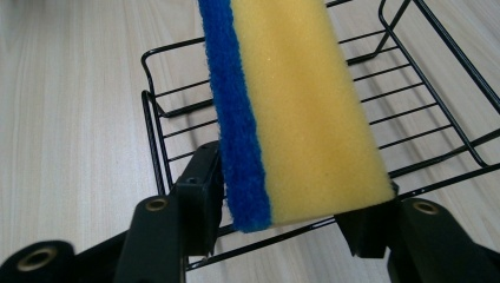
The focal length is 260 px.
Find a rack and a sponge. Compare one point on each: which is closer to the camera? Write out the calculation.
Rack: pixel (179, 114), depth ≈ 22.2 cm
Sponge: pixel (304, 172), depth ≈ 5.4 cm
Comparison: 5.4 < 22.2
Answer: sponge
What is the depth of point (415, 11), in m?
0.245
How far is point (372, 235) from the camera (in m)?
0.073
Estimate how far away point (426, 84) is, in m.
0.182
